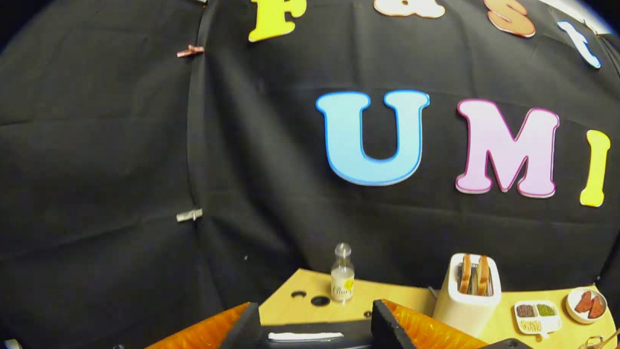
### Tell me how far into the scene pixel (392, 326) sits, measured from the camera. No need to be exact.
Measured from the camera, pixel (392, 326) is 9cm away.

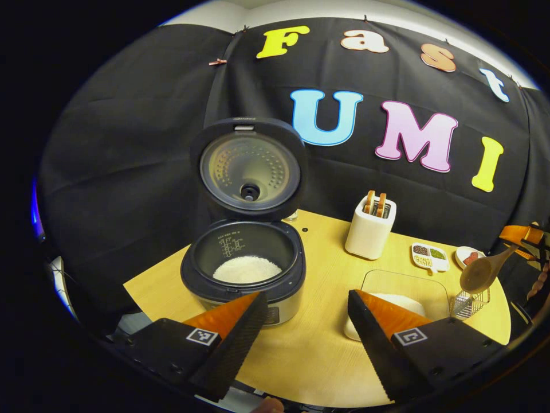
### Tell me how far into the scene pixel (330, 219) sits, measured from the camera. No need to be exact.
Measured from the camera, pixel (330, 219) is 77cm away.

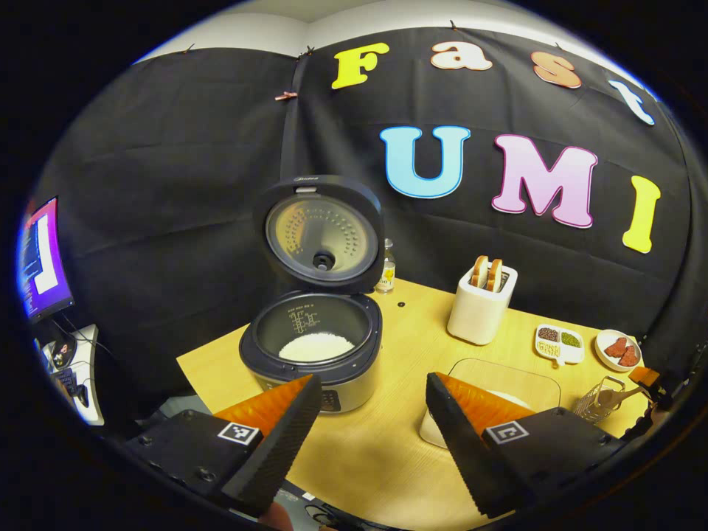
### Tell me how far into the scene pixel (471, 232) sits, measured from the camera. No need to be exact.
Measured from the camera, pixel (471, 232) is 70cm away.

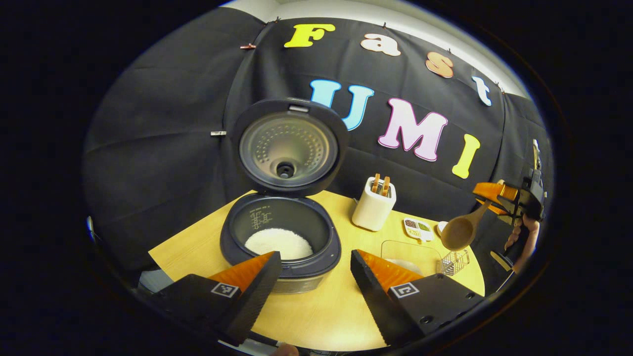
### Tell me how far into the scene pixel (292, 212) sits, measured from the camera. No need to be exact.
Measured from the camera, pixel (292, 212) is 40cm away.

